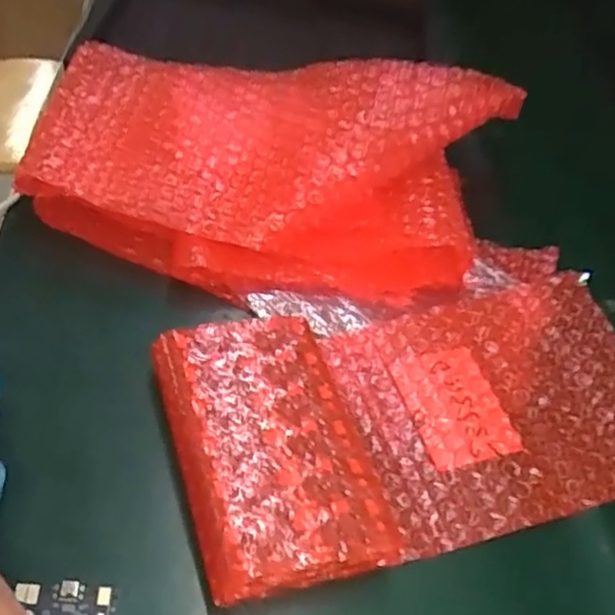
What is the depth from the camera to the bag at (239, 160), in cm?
42.6
